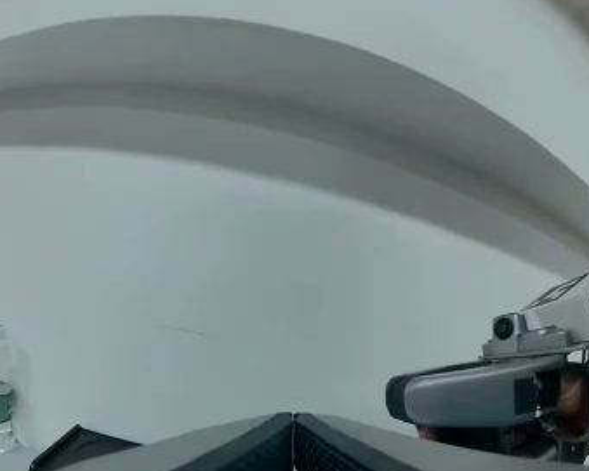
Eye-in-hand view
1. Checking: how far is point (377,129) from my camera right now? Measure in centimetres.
Around 49.4 cm.
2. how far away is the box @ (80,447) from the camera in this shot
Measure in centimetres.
Maybe 23.1 cm.
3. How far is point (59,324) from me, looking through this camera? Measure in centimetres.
It's roughly 32.2 cm from the lens.
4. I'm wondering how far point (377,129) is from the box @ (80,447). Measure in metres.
I get 0.732 m.
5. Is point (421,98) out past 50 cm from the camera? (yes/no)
no
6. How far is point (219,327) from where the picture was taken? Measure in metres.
That's 0.368 m.
